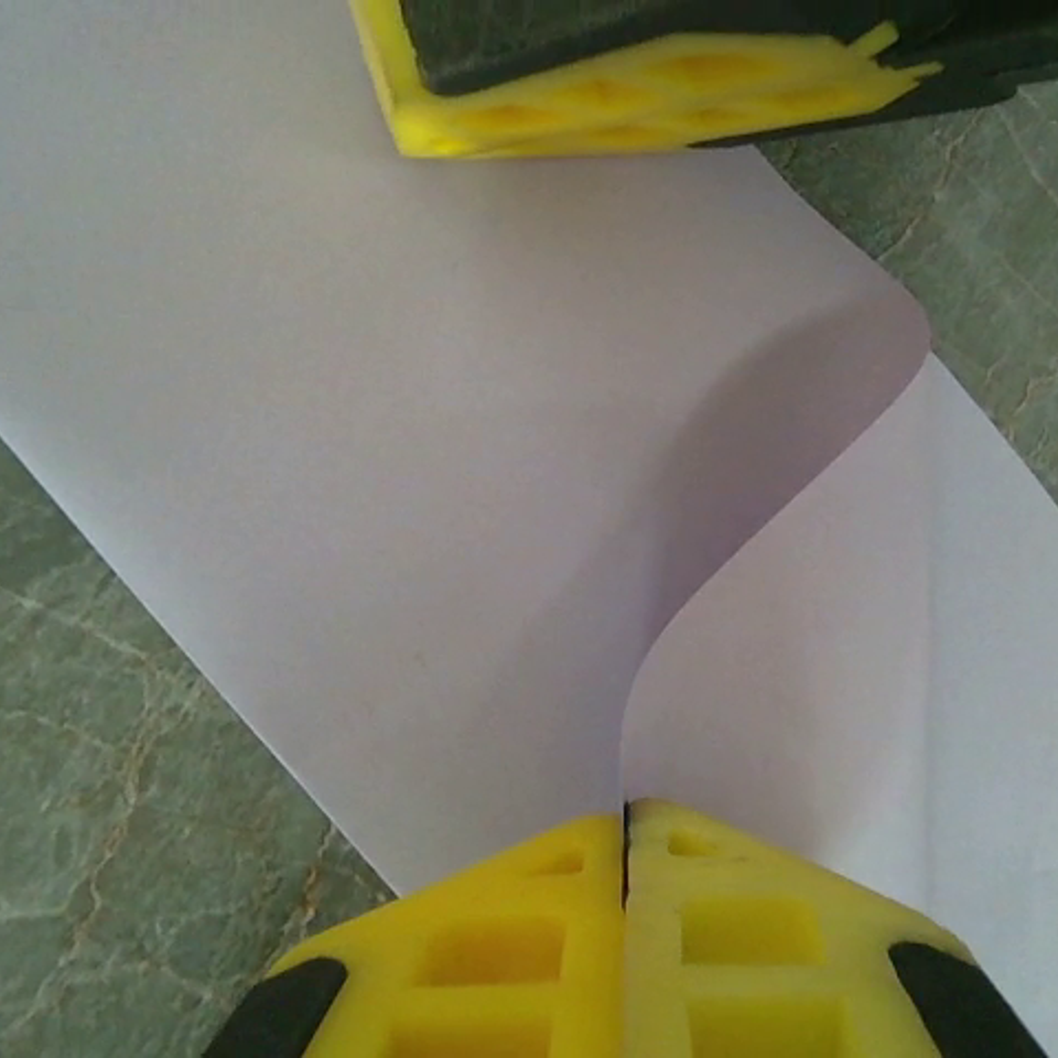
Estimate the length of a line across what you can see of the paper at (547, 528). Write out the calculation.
Physical size ~ 9.9 cm
Edges: (285, 761), (858, 254)
Size in pixels = sqrt((858 - 285)**2 + (761 - 254)**2) = 765 px
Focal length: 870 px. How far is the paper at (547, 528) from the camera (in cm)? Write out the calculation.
Depth = focal length * physical size / size in pixels = 870 * 9.9 / 765 = 11.3 cm
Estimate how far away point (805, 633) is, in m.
0.110
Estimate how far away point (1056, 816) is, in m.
0.116
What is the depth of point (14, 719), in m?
0.091
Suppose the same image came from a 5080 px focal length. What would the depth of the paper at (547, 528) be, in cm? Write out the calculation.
Depth = focal length * physical size / size in pixels = 5080 * 9.9 / 765 = 65.7 cm
